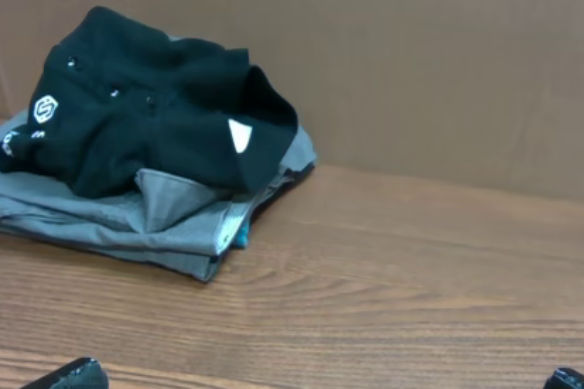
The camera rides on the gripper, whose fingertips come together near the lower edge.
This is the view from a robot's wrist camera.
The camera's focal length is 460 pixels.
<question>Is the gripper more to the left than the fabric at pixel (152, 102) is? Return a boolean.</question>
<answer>False</answer>
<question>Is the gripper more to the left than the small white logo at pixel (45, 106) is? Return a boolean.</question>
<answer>False</answer>
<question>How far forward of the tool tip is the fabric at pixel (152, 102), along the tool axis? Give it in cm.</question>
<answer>36.1 centimetres.</answer>
